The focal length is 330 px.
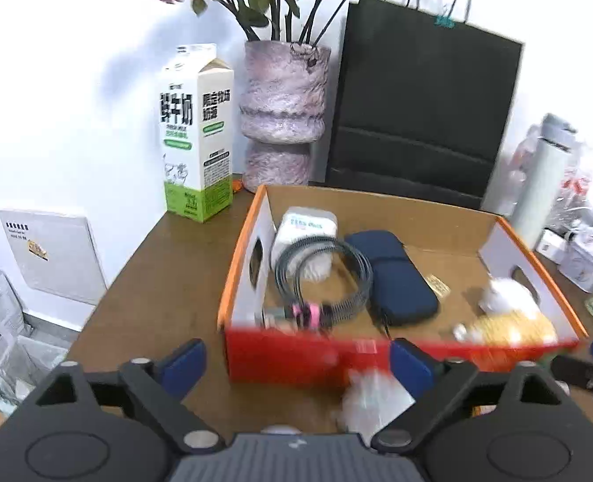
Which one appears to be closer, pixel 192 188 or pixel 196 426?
pixel 196 426

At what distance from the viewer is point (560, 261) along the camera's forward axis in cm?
43.6

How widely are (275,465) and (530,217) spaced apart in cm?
54.0

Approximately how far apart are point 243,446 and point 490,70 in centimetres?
50.0

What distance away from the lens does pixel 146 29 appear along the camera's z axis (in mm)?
464

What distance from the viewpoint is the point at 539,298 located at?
0.286m

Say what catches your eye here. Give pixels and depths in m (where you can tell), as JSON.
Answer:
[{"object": "navy pouch", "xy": [396, 275], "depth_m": 0.318}, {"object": "white packet", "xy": [307, 227], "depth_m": 0.360}, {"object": "bin", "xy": [16, 373]}, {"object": "coiled black cable", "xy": [325, 271]}, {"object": "crumpled white wrapper", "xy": [369, 404], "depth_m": 0.177}, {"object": "black paper bag", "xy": [427, 108], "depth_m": 0.409}]

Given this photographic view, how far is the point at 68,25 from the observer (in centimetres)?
44.5

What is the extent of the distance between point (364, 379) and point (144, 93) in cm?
60.1

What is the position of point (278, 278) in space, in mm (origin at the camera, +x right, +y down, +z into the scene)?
(-16, 34, 305)

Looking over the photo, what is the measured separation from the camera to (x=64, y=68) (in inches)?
19.58

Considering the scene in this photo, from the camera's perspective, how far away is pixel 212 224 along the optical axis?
0.428m

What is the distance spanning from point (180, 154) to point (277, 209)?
14.2 cm

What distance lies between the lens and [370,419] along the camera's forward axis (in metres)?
0.173

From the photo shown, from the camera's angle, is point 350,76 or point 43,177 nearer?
point 350,76

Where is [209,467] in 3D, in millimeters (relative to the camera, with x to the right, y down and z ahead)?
(-16, 40, 47)

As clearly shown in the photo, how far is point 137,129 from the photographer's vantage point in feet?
1.879

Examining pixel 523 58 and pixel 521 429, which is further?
pixel 523 58
